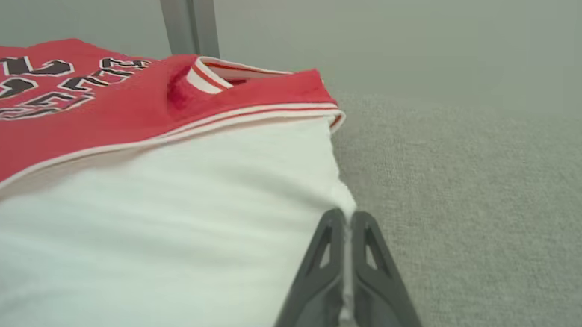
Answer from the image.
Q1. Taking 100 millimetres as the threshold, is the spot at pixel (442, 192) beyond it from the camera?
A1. yes

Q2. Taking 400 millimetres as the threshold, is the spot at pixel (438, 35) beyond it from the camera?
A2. yes

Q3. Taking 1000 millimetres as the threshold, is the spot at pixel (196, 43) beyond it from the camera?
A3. no

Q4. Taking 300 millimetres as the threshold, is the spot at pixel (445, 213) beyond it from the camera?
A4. no

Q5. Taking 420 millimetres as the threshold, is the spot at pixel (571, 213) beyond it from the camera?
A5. no

